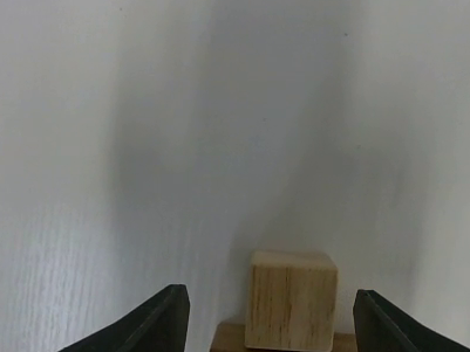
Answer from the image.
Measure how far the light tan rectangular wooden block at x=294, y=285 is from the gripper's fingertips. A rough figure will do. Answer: About 1 centimeter.
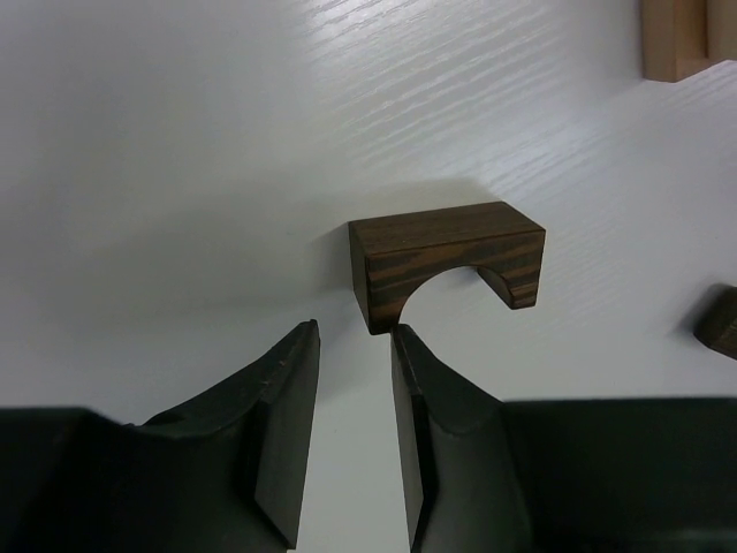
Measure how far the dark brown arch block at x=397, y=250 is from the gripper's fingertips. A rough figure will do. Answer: About 3 centimeters.
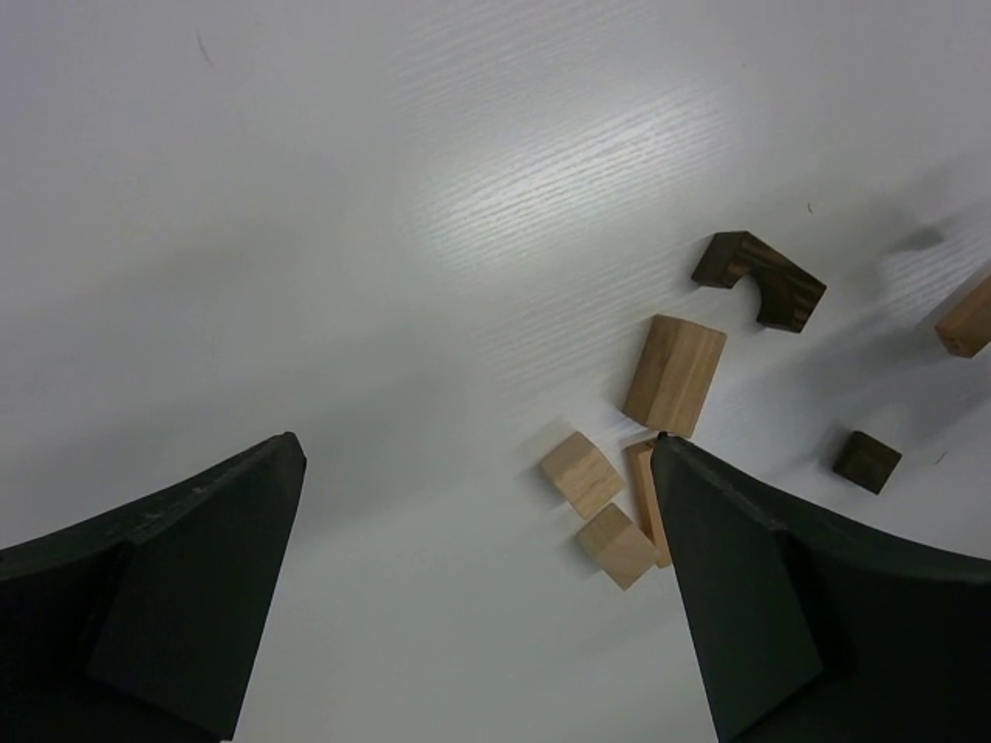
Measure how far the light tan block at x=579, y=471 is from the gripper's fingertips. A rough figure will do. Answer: About 18 centimeters.
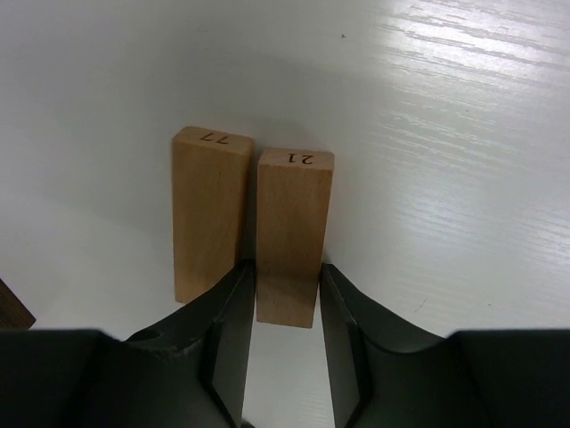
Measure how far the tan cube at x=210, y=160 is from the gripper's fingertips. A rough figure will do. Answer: About 6 centimeters.
